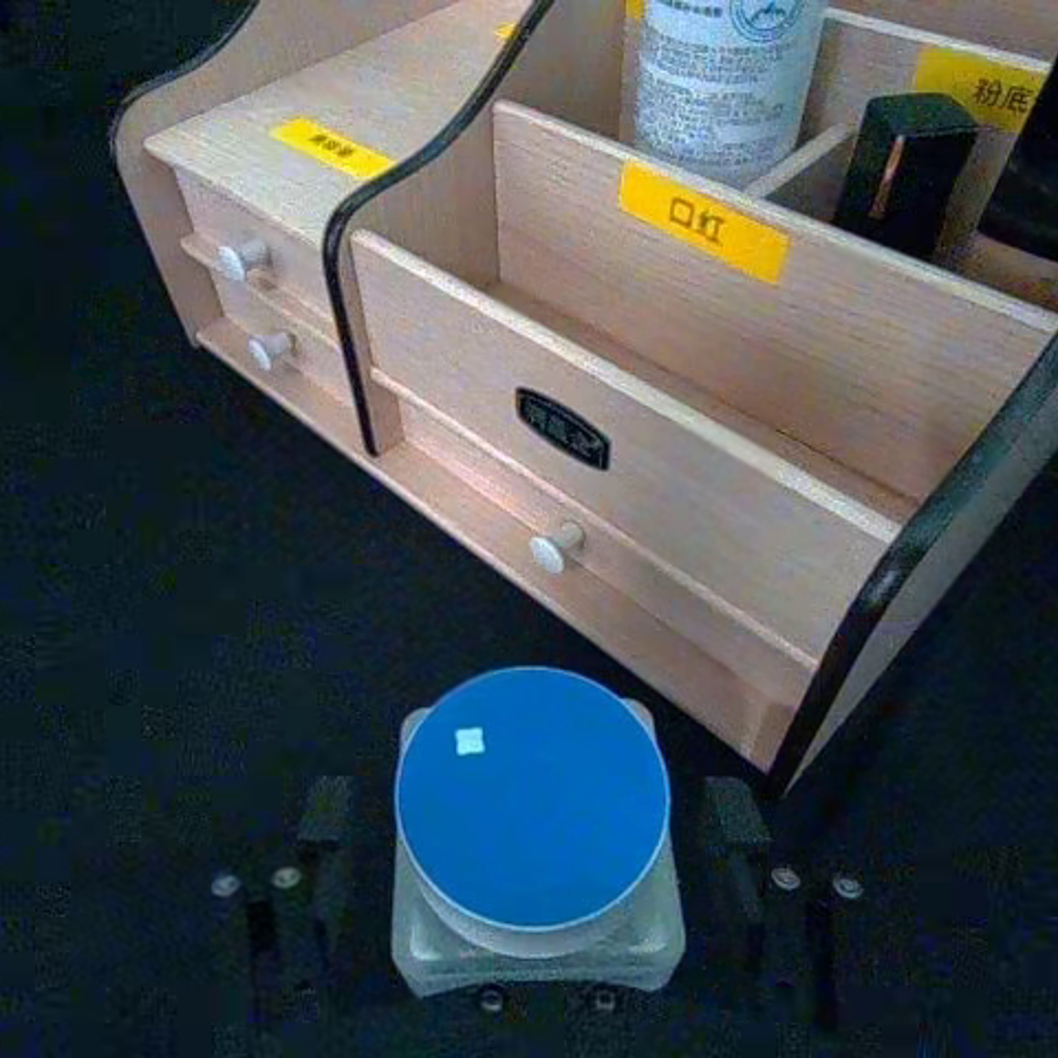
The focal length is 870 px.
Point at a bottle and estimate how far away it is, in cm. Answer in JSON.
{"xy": [726, 65], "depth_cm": 20.5}
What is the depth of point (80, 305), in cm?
37.6
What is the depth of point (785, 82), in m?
0.21
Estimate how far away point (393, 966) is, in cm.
20.3
